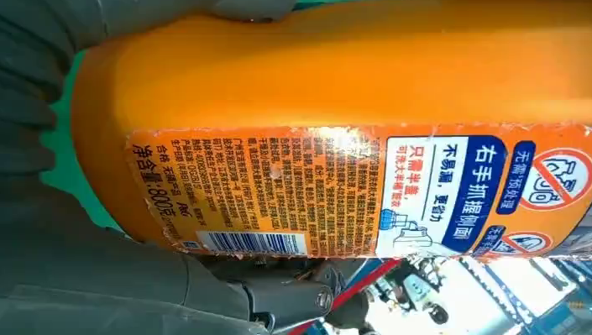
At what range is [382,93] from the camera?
0.103 meters

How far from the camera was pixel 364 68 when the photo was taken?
0.342 feet

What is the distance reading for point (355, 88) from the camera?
10.4cm

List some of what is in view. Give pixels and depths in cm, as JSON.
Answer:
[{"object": "labelled bottle", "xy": [364, 71], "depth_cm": 10.4}]

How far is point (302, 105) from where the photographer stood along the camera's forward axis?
0.106 metres

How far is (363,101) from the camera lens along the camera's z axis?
104mm
